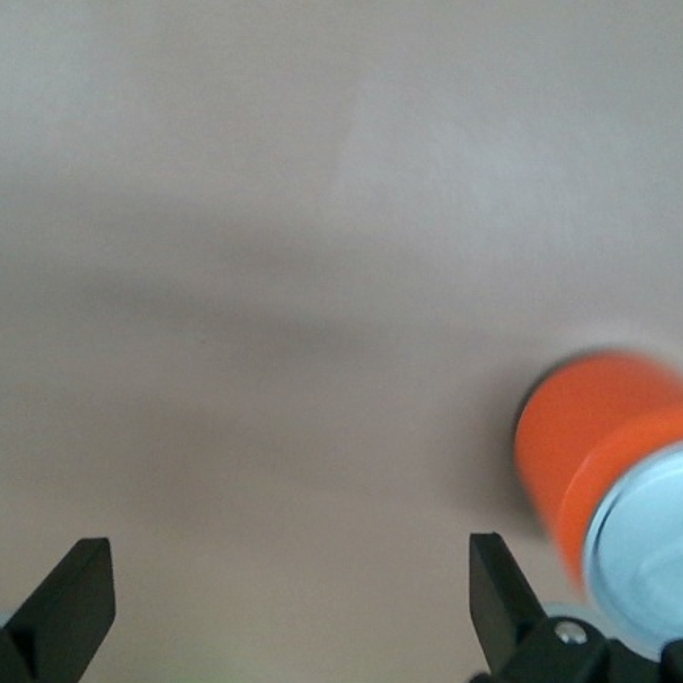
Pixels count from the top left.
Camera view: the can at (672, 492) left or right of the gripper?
Right.
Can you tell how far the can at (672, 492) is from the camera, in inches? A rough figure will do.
Approximately 16 inches.
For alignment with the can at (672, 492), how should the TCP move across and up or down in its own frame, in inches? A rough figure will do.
Right by 9 inches, down by 3 inches.
